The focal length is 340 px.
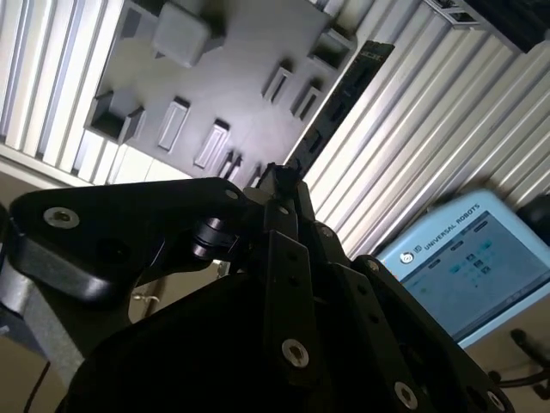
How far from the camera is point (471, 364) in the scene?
85 millimetres

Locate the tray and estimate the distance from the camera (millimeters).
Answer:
[232,69], 341 millimeters

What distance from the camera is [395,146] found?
0.391m

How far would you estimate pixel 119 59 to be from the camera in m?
0.335

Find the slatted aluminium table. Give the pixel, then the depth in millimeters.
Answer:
(412,120), 376 millimeters

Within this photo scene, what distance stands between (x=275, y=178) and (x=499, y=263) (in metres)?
0.423

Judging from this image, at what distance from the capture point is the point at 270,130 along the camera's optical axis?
37.2 cm

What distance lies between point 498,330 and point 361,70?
2054mm

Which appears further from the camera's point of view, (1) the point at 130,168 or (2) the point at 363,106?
(1) the point at 130,168

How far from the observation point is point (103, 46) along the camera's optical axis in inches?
13.15

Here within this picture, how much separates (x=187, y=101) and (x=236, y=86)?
0.054 metres

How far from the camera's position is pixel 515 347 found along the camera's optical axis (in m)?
1.771

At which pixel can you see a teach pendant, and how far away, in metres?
(459, 268), 0.442 metres

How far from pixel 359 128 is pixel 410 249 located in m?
0.164

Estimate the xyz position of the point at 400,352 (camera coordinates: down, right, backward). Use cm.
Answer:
(3.2, 2.7, -7.3)

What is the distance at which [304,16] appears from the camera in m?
0.322

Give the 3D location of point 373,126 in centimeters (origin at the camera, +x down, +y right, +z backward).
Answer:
(-8.8, 11.1, -38.0)

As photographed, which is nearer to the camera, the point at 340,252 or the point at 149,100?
the point at 340,252

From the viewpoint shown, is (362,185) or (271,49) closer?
(271,49)

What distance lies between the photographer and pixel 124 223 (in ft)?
0.255
